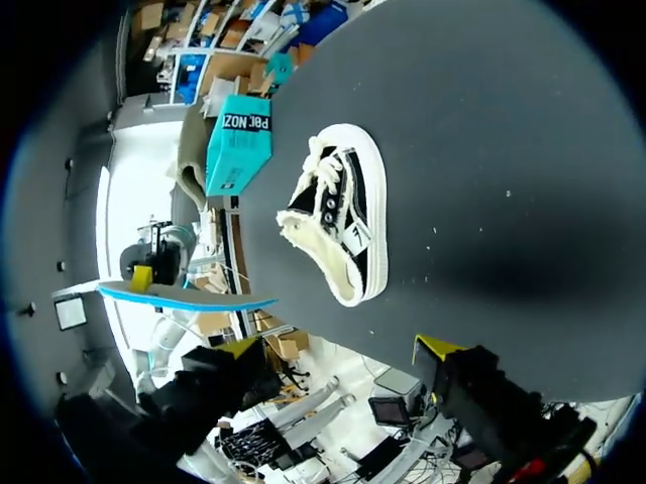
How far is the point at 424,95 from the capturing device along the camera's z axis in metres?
0.191

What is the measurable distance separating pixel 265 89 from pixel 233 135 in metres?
1.395

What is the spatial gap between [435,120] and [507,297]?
0.215 meters

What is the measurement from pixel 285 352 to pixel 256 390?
74.7cm

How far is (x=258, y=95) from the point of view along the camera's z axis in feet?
4.555

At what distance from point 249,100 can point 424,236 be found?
0.619 m

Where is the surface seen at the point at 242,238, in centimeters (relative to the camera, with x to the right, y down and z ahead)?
(-38.8, -7.9, 81.2)

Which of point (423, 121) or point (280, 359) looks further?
point (280, 359)

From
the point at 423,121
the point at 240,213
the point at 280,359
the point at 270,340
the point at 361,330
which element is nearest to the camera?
the point at 423,121

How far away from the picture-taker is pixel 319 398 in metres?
1.611

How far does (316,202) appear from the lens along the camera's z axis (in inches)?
8.83

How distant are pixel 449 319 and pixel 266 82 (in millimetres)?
2000

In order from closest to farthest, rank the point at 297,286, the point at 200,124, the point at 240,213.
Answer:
the point at 297,286, the point at 240,213, the point at 200,124

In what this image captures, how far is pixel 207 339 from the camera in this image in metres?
2.558

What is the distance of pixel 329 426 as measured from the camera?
2.170 meters

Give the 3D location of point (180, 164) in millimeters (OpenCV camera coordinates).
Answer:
(-1358, -804, 1332)

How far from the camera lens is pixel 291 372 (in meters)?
2.421

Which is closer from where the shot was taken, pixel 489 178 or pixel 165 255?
pixel 489 178

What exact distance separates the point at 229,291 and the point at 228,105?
1238 millimetres

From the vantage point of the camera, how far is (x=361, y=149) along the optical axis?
24.7 cm

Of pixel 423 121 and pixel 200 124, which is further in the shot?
pixel 200 124

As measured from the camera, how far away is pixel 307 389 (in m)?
2.428

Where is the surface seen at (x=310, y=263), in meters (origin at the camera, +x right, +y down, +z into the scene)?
(-0.054, 0.013, 0.432)
